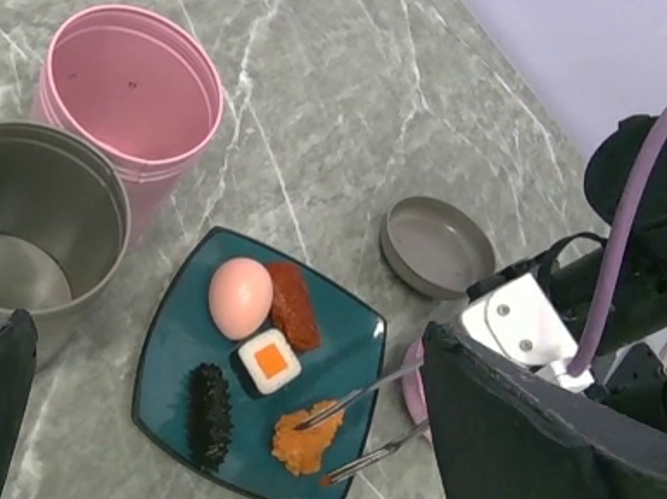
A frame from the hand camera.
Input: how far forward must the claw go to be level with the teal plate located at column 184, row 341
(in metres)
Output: 0.181 m in the pointing direction.
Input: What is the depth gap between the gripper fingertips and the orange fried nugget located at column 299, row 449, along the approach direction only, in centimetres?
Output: 11.6 cm along the approach axis.
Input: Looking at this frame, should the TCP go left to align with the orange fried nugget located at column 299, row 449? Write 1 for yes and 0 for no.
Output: 0
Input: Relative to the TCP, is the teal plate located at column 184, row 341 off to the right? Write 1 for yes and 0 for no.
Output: 0
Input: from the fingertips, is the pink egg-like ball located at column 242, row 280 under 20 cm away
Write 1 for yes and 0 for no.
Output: 0
